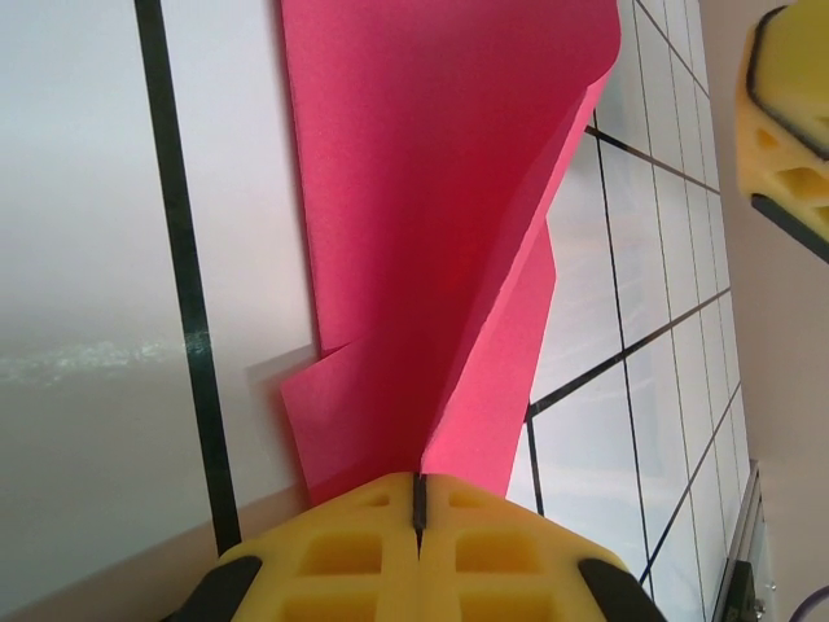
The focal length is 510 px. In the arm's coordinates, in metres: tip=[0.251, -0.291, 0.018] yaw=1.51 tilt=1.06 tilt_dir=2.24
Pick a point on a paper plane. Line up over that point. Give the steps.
Paper plane: at (428, 220)
Spot straight below the gripper: (371, 493)
Error right in the image ≈ 0.008 m
Error up in the image ≈ 0.057 m
Image right, in the arm's axes = (cos(yaw), sin(yaw)) = (cos(1.51), sin(1.51)) = (0.061, 0.998)
Image up, in the arm's axes = (-sin(yaw), cos(yaw)) = (-0.998, 0.061)
Move = error right × image right + error up × image up = 0.008 × (0.061, 0.998) + 0.057 × (-0.998, 0.061) = (-0.056, 0.011) m
Target = tip + move = (0.251, -0.291) + (-0.056, 0.011) = (0.195, -0.280) m
Distance to move = √((-0.056)² + 0.011²) = 0.057 m
Lined up to begin with (within 0.02 m)? 0.057 ≥ 0.02, so no
